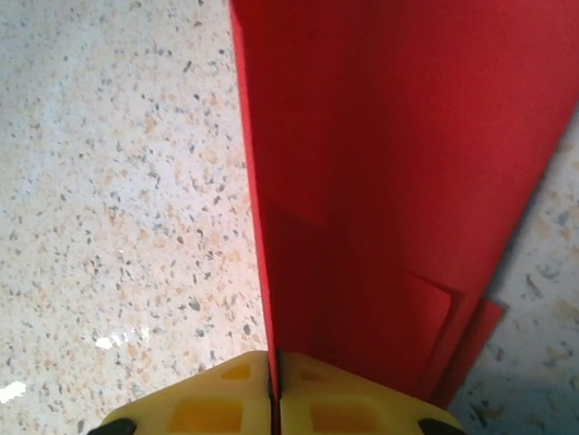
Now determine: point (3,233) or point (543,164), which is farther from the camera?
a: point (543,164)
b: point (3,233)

b

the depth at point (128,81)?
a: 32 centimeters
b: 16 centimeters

b

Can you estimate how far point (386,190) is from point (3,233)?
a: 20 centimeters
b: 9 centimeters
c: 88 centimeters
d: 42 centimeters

a

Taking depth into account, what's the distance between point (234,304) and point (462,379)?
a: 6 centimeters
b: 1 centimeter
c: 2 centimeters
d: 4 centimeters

a

